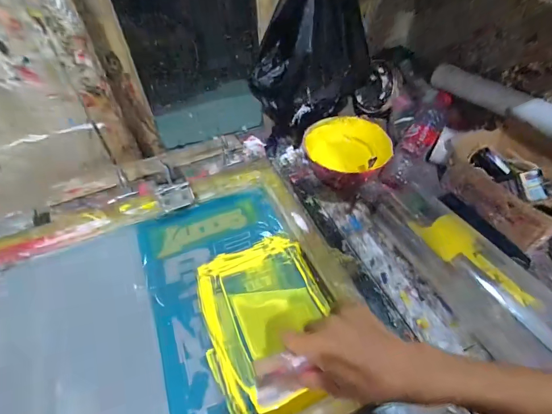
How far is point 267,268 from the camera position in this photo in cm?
53.7

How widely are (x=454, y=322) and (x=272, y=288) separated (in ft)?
0.919

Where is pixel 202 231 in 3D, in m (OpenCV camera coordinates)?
(-0.133, 0.046, 0.601)

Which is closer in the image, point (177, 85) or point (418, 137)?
point (418, 137)

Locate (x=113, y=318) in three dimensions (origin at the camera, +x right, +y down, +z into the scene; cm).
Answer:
(-26.0, 18.0, 53.3)

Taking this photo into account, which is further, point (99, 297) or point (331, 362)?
point (99, 297)

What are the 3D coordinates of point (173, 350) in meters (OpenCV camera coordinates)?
(-0.141, 0.199, 0.458)

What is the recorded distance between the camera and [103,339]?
1.694 feet

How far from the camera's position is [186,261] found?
556 mm

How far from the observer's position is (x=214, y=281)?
0.527m

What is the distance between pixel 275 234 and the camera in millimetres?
586

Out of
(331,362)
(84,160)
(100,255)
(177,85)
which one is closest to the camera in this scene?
(331,362)

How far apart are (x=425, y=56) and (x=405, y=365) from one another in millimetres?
696

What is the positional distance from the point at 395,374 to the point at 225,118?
760 millimetres

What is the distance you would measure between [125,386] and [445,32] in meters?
0.902

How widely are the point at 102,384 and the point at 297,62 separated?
64.2cm

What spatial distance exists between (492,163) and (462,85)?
195mm

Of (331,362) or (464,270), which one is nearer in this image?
(331,362)

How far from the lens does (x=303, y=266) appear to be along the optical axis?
0.534 metres

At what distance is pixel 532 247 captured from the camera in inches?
20.68

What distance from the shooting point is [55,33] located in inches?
21.11

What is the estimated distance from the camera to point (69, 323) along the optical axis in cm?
50.0

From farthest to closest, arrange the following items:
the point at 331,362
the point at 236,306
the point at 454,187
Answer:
the point at 454,187 > the point at 236,306 > the point at 331,362
